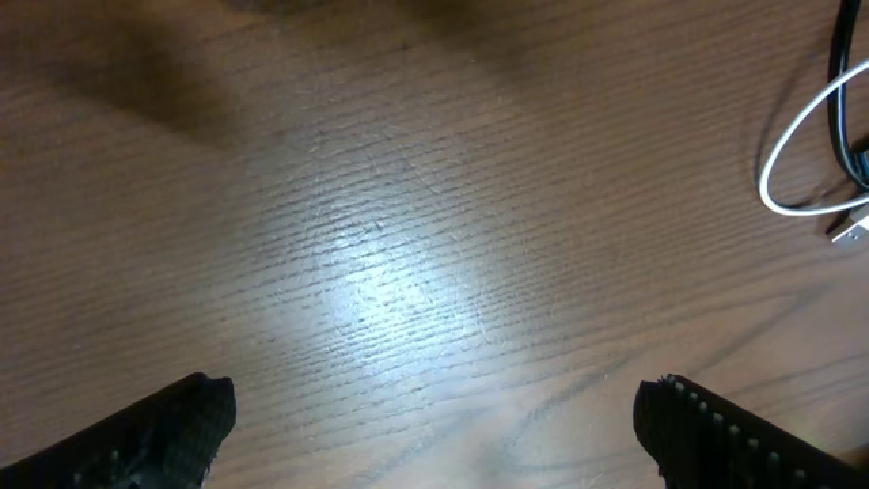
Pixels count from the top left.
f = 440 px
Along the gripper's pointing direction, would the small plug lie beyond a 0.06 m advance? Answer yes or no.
Yes
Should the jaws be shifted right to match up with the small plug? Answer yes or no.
Yes
